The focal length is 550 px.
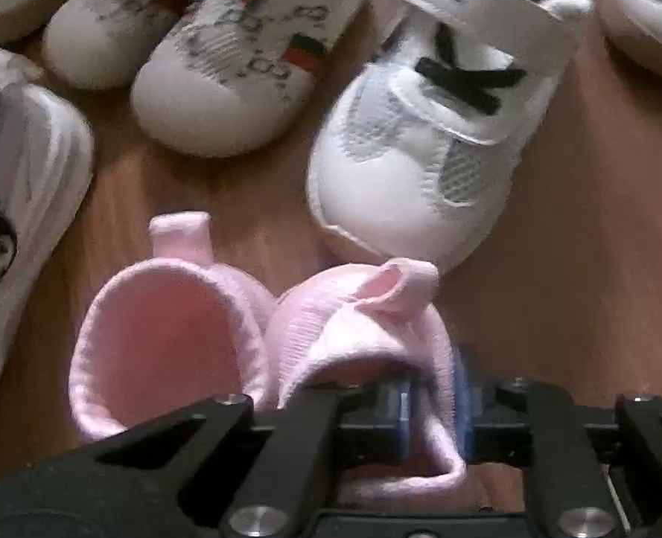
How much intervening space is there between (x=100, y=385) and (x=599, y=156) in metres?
0.22

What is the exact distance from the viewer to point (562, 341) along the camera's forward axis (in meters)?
0.20

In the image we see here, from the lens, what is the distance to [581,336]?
0.20 m

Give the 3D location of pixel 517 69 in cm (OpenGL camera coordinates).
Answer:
(6.2, 6.8, -17.2)

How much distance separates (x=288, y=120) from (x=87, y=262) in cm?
10.3

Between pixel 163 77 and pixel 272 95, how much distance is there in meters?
0.05

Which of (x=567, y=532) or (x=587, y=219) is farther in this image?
(x=587, y=219)

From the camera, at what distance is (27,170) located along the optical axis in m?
0.19

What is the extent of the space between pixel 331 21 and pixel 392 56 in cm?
4.7

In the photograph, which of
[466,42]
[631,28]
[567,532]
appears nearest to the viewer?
[567,532]

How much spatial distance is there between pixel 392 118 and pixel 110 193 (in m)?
0.12

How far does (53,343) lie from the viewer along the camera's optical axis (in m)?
0.20

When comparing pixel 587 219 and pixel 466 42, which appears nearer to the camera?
pixel 466 42

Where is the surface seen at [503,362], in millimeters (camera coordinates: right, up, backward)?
(62, -35, -196)

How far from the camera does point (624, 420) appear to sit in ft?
0.27

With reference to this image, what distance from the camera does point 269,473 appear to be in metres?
0.07

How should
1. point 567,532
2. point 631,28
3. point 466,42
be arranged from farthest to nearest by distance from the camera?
point 631,28 > point 466,42 > point 567,532

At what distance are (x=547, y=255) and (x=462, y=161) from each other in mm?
61

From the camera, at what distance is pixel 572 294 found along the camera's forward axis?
0.667ft

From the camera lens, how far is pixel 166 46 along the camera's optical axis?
0.695 ft

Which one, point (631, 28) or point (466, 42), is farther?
point (631, 28)

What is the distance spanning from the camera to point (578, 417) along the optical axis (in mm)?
84

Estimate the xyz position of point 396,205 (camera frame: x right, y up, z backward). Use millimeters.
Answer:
(21, 21, -180)
